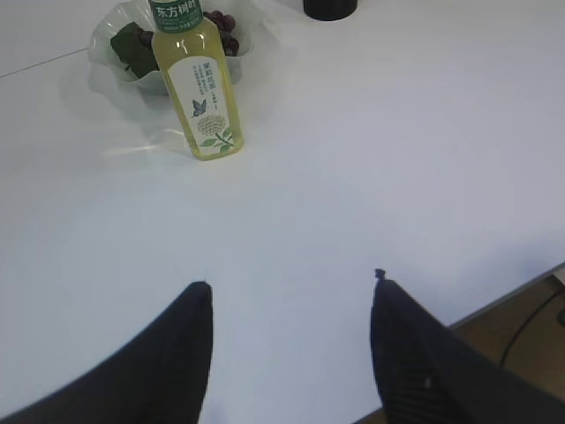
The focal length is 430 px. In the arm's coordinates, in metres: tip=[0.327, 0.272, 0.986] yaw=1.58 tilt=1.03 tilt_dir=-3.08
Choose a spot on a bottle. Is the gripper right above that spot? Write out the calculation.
Bottle: at (187, 43)
Going straight down, the gripper lands: below the image
Offset right in the image ≈ -0.095 m
Offset up in the image ≈ 0.284 m
Image right, in the arm's axes = (cos(yaw), sin(yaw)) = (cos(1.58), sin(1.58)) = (-0.009, 1.000)
Image up, in the arm's axes = (-sin(yaw), cos(yaw)) = (-1.000, -0.009)
Move = offset right · image right + offset up · image up = -0.095 · (-0.009, 1.000) + 0.284 · (-1.000, -0.009) = (-0.283, -0.098) m
Goal = tip + move = (0.327, 0.272) + (-0.283, -0.098) = (0.044, 0.174) m
Distance to move = √((-0.283)² + (-0.098)²) = 0.299 m
Lined up (within 0.02 m)? 0.299 ≥ 0.02, so no
